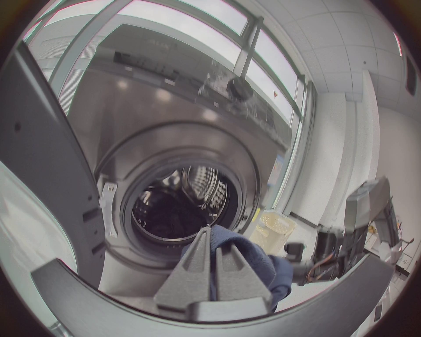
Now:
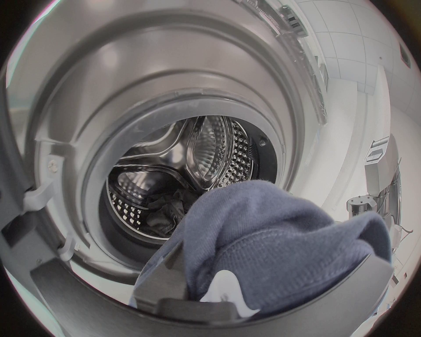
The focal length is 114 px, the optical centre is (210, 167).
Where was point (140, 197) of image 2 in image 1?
[145, 212]
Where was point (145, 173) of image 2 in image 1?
[150, 193]
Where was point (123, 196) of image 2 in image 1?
[133, 211]
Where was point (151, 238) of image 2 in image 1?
[155, 238]
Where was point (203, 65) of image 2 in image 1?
[181, 145]
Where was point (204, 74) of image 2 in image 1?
[182, 149]
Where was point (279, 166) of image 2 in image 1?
[238, 188]
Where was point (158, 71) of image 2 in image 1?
[162, 151]
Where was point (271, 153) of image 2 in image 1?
[229, 180]
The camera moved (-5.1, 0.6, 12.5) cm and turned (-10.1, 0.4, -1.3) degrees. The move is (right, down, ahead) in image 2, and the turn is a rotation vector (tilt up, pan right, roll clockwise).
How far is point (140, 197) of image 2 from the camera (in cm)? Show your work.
In image 1: (145, 212)
Lens distortion: too large to triangulate
Depth by eye ≈ 39.5 cm
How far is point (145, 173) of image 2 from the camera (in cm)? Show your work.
In image 1: (150, 193)
Lens distortion: too large to triangulate
Depth by eye ≈ 37.6 cm
